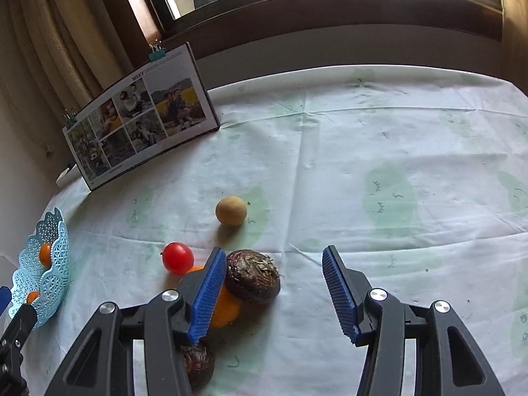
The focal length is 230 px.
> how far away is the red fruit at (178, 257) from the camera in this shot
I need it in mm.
around 160 mm
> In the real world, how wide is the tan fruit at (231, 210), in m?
around 0.027 m
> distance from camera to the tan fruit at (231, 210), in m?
around 0.179 m
